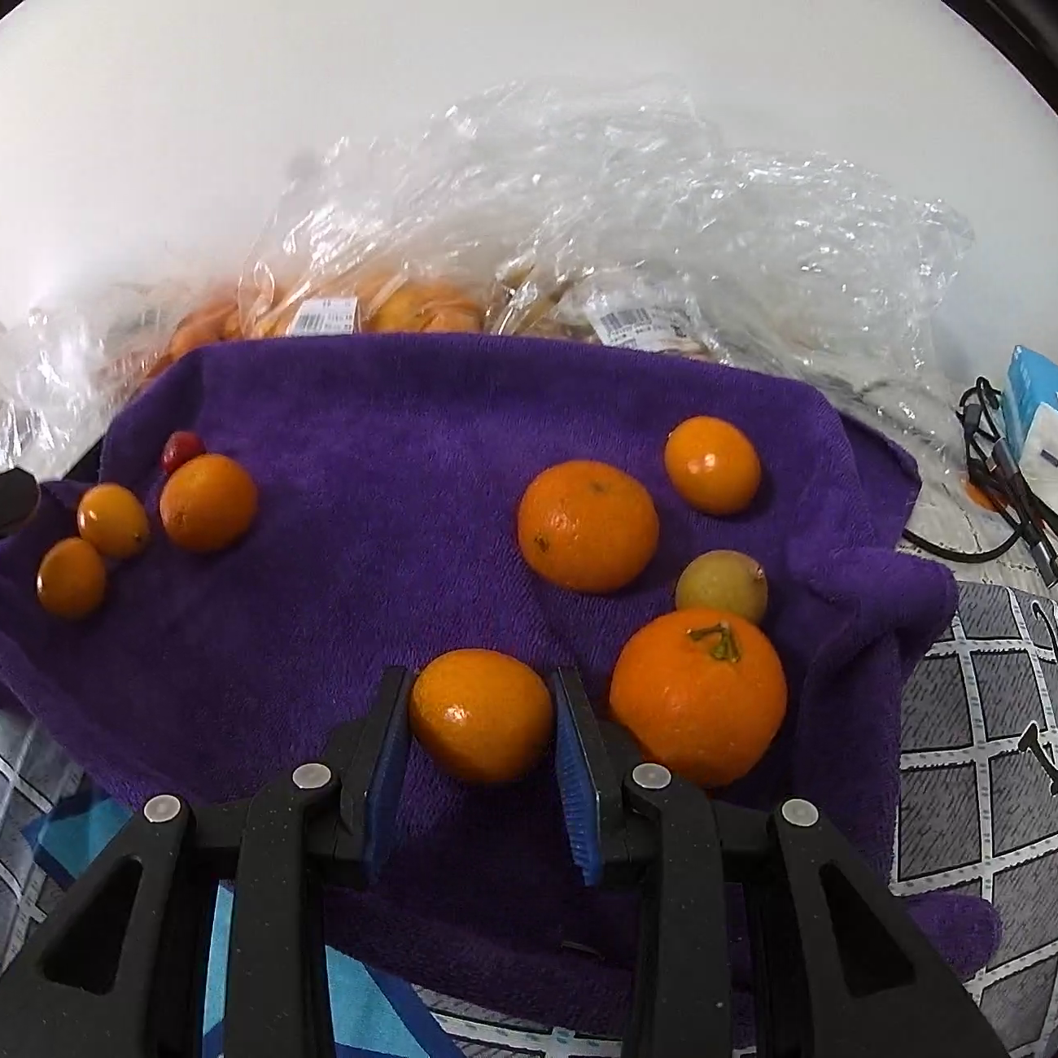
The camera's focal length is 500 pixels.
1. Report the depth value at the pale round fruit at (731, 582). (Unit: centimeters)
~11.8 centimeters
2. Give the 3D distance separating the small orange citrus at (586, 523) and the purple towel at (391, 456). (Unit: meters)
~0.100 meters
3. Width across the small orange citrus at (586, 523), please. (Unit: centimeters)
~4.0 centimeters
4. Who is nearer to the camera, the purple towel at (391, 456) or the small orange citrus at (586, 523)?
the small orange citrus
